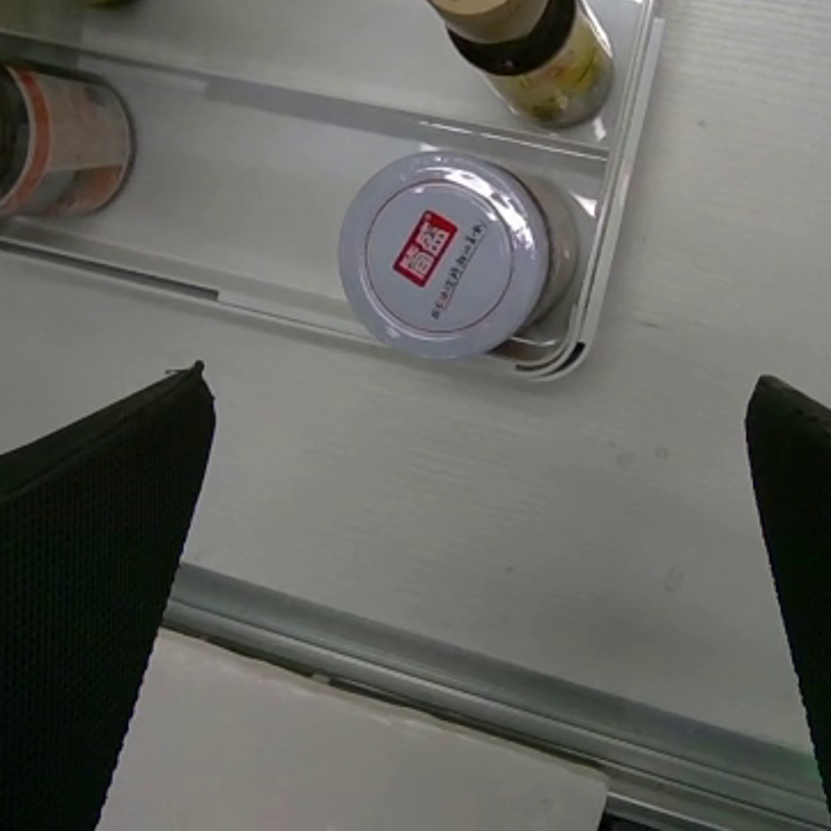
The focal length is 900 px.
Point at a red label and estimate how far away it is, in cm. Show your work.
Pixel: (430, 239)
Edge pixels: (407, 279), (443, 218)
Apparent span = sqrt((443 - 407)^2 + (279 - 218)^2) = 71 px
True span ≈ 2.1 cm
Depth = focal length * true span / apparent span = 900 * 2.1 / 71 = 26.6 cm
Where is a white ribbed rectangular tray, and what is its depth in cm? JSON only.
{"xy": [281, 63], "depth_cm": 36.3}
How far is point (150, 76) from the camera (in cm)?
37.2
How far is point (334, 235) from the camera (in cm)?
36.6
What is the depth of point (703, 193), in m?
0.35
